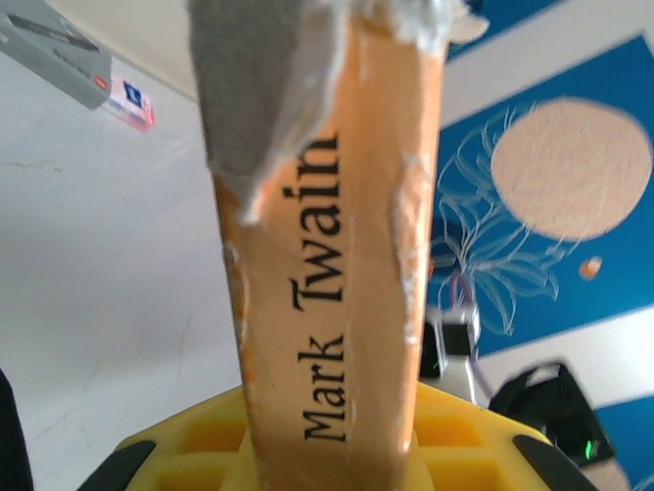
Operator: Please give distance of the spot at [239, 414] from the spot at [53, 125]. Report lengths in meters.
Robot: Around 0.509 m, point to point.
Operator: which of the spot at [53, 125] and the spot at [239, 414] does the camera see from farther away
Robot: Farther: the spot at [53, 125]
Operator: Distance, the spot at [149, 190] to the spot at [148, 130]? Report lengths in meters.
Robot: It comes to 0.114 m.
